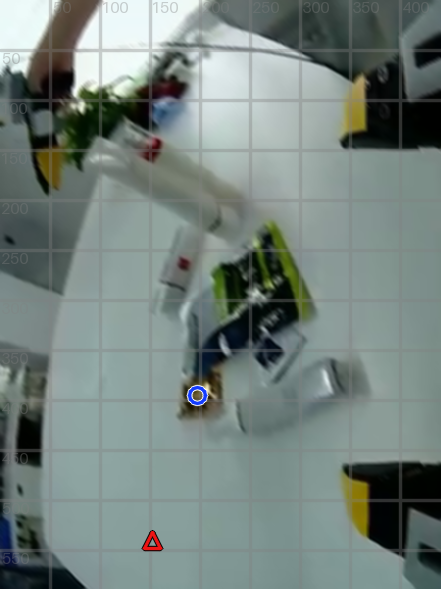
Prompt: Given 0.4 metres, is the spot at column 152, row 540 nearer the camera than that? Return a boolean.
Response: True

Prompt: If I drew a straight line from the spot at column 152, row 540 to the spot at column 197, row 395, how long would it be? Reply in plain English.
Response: The spot at column 152, row 540 and the spot at column 197, row 395 sit about 0.201 metres from each other.

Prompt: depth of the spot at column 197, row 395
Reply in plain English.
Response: The camera is separated from the spot at column 197, row 395 by 0.289 metres.

